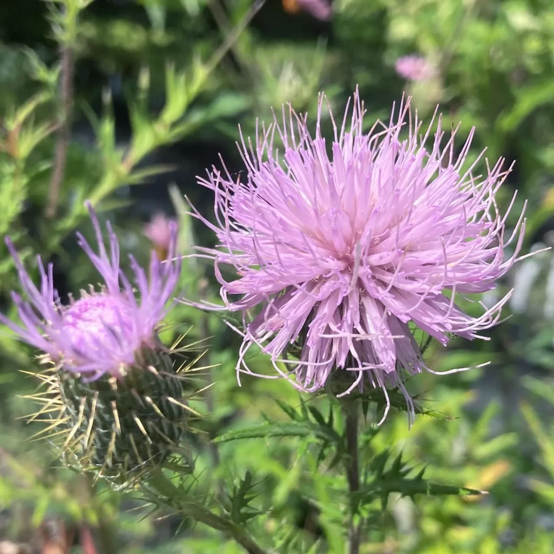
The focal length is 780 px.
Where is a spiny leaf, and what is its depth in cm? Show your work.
Pixel: (279, 432)
Edges: (213, 440), (335, 433)
Size in pixels = sqrt((335 - 213)**2 + (440 - 433)**2) = 122 px
Physical size ~ 1.8 cm
Depth = focal length * physical size / size in pixels = 780 * 1.8 / 122 = 11.5 cm
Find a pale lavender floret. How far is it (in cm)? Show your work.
Pixel: (358, 246)
Edges: (208, 255), (522, 235)
Size in pixels = sqrt((522 - 208)**2 + (255 - 235)**2) = 315 px
Physical size ~ 4.6 cm
Depth = focal length * physical size / size in pixels = 780 * 4.6 / 315 = 11.4 cm
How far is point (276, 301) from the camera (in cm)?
11.3
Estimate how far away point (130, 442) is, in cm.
10.7
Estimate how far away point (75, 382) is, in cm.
10.5
